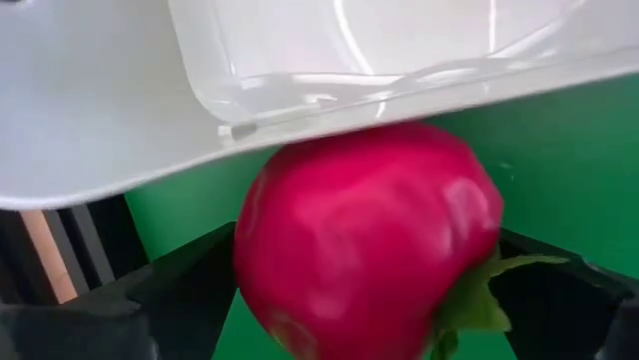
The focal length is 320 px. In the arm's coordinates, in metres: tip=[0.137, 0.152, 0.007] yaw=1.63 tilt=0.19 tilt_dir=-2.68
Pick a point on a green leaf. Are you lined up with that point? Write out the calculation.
Green leaf: at (449, 343)
Going straight down, the gripper lands at: (351, 239)
Error right in the image ≈ 0.025 m
Error up in the image ≈ -0.018 m
Image right, in the arm's axes = (cos(yaw), sin(yaw)) = (cos(1.63), sin(1.63)) = (-0.059, 0.998)
Image up, in the arm's axes = (-sin(yaw), cos(yaw)) = (-0.998, -0.059)
Move = error right × image right + error up × image up = 0.025 × (-0.059, 0.998) + (-0.018) × (-0.998, -0.059) = (0.016, 0.026) m
Goal = tip + move = (0.137, 0.152) + (0.016, 0.026) = (0.153, 0.178) m
Length of the move = √(0.016² + 0.026²) = 0.031 m
Lined up (within 0.02 m)? 0.031 ≥ 0.02, so no
